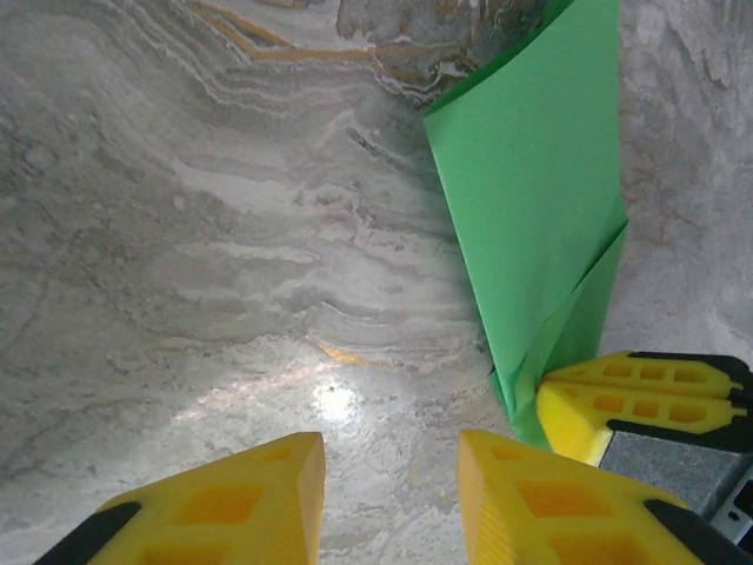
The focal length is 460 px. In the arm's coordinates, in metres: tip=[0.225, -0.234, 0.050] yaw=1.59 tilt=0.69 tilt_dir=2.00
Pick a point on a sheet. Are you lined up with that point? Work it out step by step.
Sheet: at (535, 212)
Spot straight below the gripper: (301, 393)
Gap right in the picture: about 0.082 m
Gap up in the picture: about 0.045 m
Picture right, in the arm's axes = (cos(yaw), sin(yaw)) = (cos(1.59), sin(1.59)) = (-0.019, 1.000)
Picture up, in the arm's axes = (-sin(yaw), cos(yaw)) = (-1.000, -0.019)
Move = gap right * picture right + gap up * picture up = 0.082 * (-0.019, 1.000) + 0.045 * (-1.000, -0.019) = (-0.047, 0.081) m
Goal = tip + move = (0.225, -0.234) + (-0.047, 0.081) = (0.178, -0.153) m
Length of the move = sqrt((-0.047)^2 + 0.081^2) = 0.094 m
Lined up (within 0.02 m)? 0.094 >= 0.02, so no
